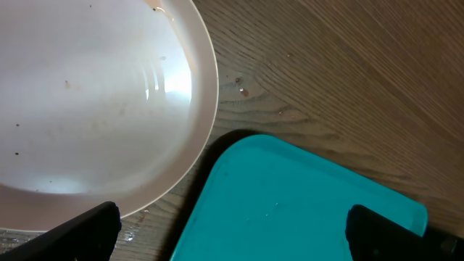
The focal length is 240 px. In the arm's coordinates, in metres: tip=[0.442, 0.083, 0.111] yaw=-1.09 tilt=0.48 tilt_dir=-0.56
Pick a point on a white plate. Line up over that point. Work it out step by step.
White plate: pixel (109, 69)
Spot straight below the gripper: (176, 144)
Error right in the picture ≈ -0.044 m
Error up in the picture ≈ 0.058 m
Picture right, in the arm's axes = (cos(yaw), sin(yaw)) = (cos(-1.09), sin(-1.09)) = (0.462, -0.887)
Picture up, in the arm's axes = (-sin(yaw), cos(yaw)) = (0.887, 0.462)
Move = error right × picture right + error up × picture up = -0.044 × (0.462, -0.887) + 0.058 × (0.887, 0.462) = (0.031, 0.066) m
New position = tip + move = (0.442, 0.083) + (0.031, 0.066) = (0.473, 0.149) m
Distance to move = √(0.031² + 0.066²) = 0.073 m
Already lined up (within 0.02 m)? 0.073 ≥ 0.02, so no
